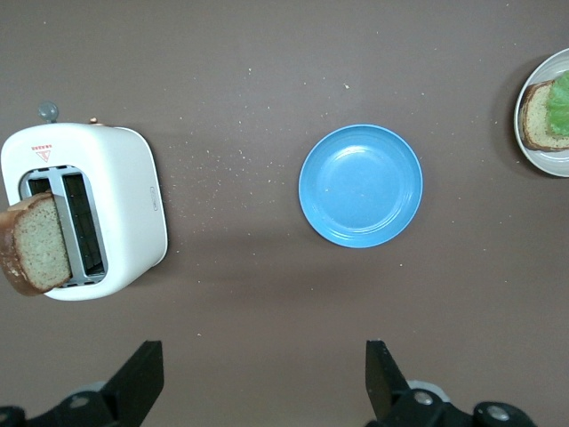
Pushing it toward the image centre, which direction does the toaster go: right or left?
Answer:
Right.
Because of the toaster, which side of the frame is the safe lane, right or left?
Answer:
Right.
